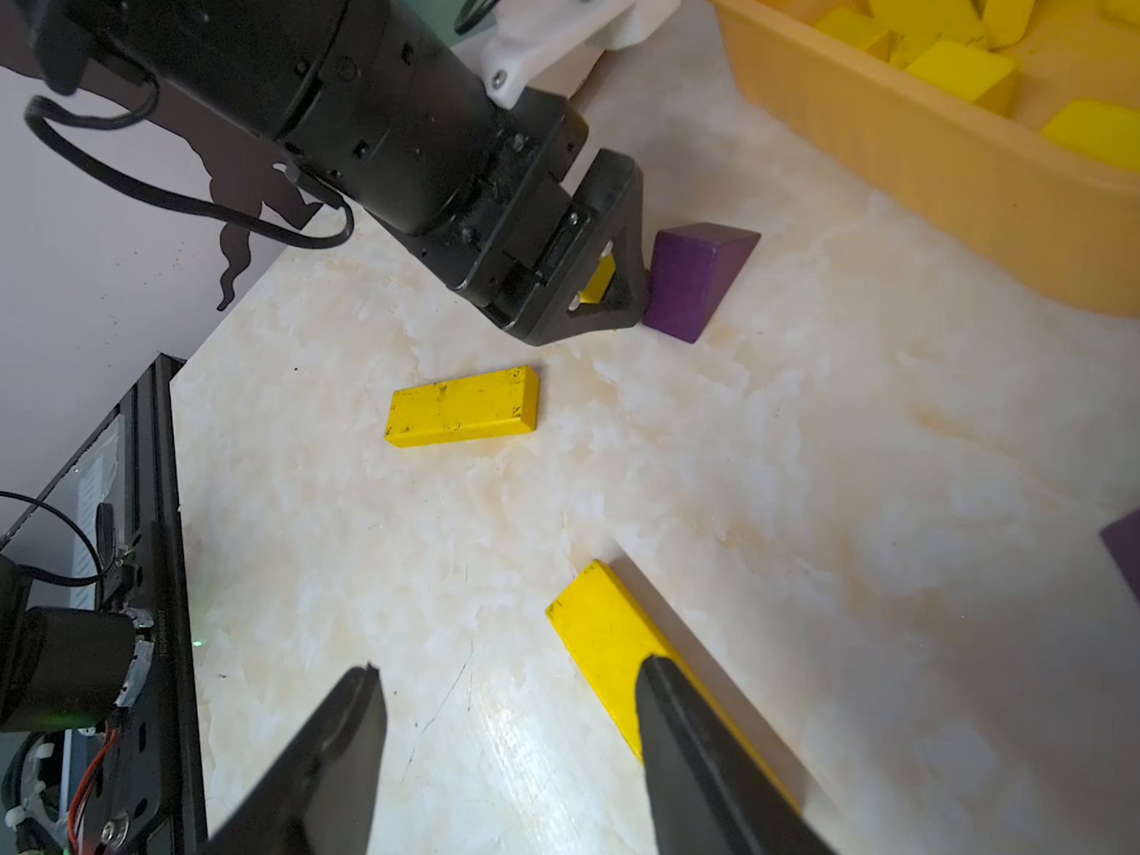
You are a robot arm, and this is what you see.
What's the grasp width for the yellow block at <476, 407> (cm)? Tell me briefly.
Maybe 3.1 cm.
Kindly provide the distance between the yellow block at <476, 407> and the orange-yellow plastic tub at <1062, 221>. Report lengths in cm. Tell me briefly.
Estimated: 21.2 cm.
